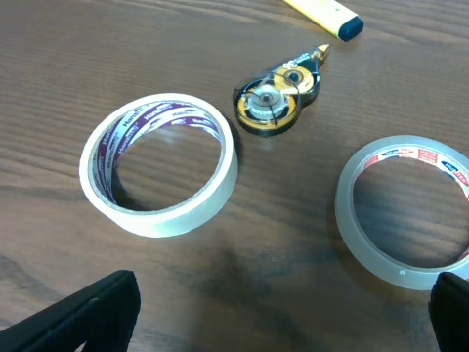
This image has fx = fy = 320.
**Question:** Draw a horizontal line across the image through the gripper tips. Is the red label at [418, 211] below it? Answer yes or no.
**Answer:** no

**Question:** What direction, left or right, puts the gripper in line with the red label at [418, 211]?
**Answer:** right

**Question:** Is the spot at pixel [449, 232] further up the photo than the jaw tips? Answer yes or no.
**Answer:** yes

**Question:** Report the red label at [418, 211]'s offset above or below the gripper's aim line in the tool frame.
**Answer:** down 3.1 cm

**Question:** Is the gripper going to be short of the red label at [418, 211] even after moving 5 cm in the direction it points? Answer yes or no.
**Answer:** yes

